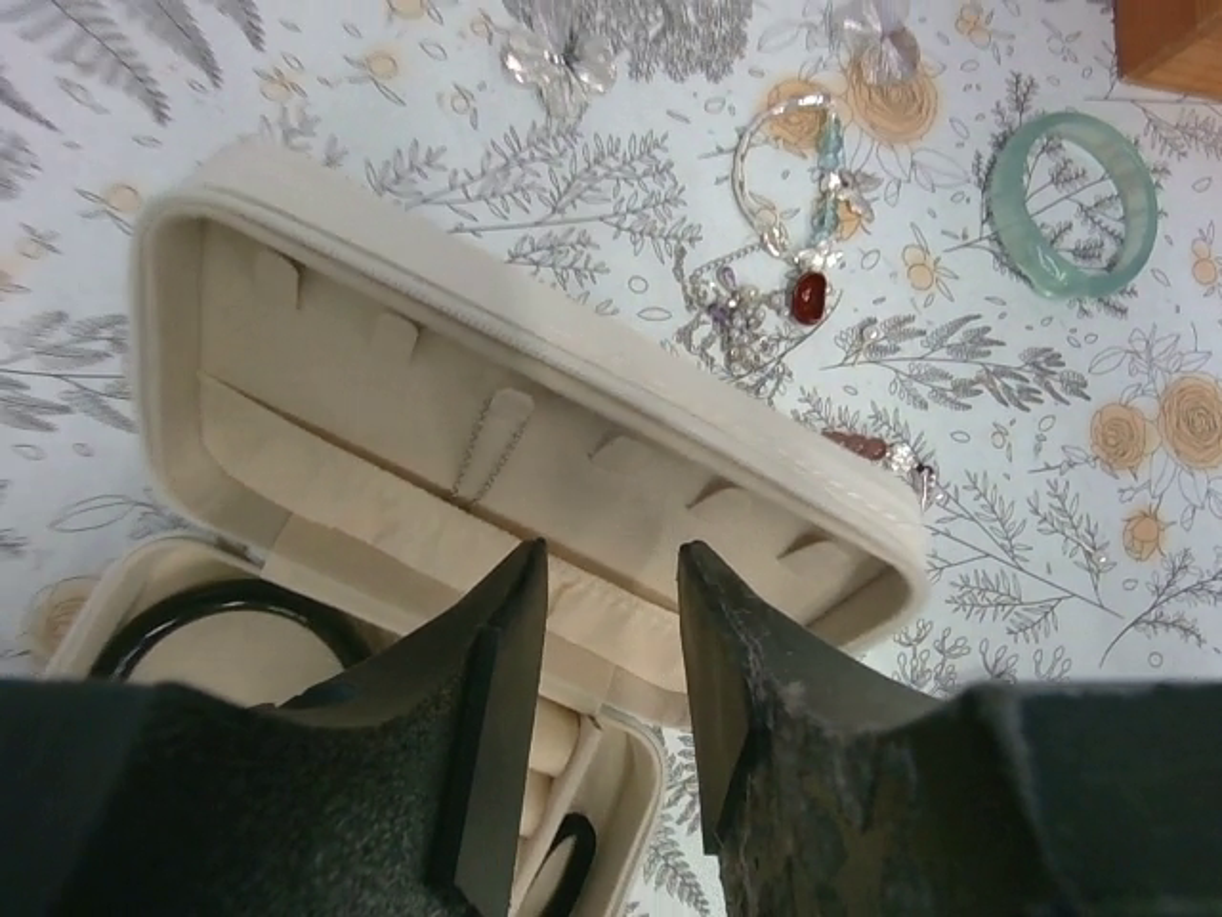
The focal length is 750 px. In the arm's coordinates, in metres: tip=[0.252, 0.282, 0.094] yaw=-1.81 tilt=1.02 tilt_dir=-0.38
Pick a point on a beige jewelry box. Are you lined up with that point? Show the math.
Beige jewelry box: pixel (375, 405)
Going straight down, the gripper lands at: (585, 561)
Offset right in the image ≈ -0.049 m
Offset up in the image ≈ 0.032 m
Image right, in the arm's axes = (cos(yaw), sin(yaw)) = (cos(-1.81), sin(-1.81)) = (-0.237, -0.972)
Image up, in the arm's axes = (-sin(yaw), cos(yaw)) = (0.972, -0.237)
Move = offset right * image right + offset up * image up = -0.049 * (-0.237, -0.972) + 0.032 * (0.972, -0.237) = (0.043, 0.040) m
New position = tip + move = (0.252, 0.282) + (0.043, 0.040) = (0.295, 0.322) m
Length of the move = sqrt(0.043^2 + 0.040^2) = 0.059 m
Lined up (within 0.02 m)? 0.059 >= 0.02, so no
